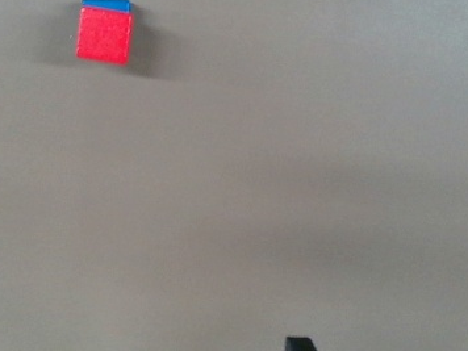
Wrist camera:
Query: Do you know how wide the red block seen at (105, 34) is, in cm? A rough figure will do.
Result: roughly 5 cm
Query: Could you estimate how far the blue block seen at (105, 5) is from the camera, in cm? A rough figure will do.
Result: roughly 52 cm
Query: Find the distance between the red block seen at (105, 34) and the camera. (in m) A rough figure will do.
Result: roughly 0.51 m
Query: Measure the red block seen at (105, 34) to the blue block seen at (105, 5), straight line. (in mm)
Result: roughly 36 mm
